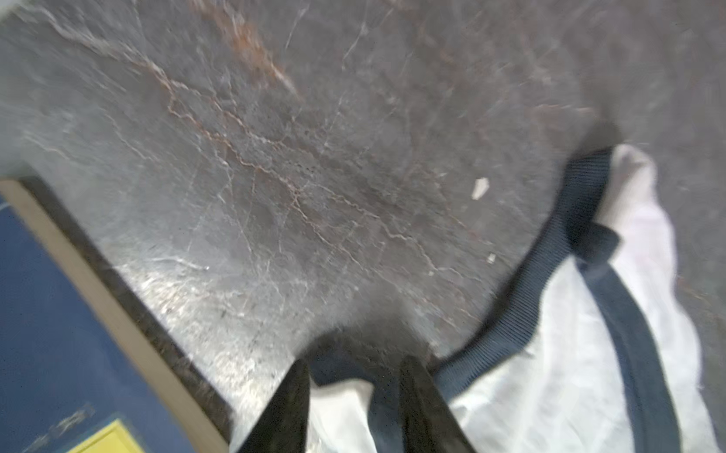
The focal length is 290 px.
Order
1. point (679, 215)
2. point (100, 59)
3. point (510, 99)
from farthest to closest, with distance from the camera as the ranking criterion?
point (679, 215) → point (510, 99) → point (100, 59)

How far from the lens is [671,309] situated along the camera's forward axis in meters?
0.167

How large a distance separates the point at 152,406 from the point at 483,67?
18.4cm

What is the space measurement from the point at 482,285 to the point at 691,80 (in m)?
0.153

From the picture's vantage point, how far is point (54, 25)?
3.59 inches

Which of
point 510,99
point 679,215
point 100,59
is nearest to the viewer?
point 100,59

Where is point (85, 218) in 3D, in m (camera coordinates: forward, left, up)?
(0.103, 0.100, 0.003)

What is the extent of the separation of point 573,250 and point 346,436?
0.461 feet

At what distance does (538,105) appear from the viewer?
138 mm

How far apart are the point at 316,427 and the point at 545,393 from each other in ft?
0.397

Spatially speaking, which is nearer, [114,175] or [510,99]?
[114,175]

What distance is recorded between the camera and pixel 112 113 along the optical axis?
99 mm

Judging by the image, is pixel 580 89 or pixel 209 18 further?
pixel 580 89

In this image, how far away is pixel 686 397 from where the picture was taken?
17.5 cm

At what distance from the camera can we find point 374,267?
0.133 m

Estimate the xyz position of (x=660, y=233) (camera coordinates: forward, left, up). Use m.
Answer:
(0.166, -0.164, -0.004)

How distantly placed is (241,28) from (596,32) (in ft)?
0.529

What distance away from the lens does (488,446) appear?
6.44 inches

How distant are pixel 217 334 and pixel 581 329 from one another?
183 millimetres

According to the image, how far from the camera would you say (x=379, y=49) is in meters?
0.117

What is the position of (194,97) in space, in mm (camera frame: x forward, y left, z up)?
(104, 62, 44)

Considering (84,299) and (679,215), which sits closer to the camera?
(84,299)

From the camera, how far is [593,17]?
0.138 metres
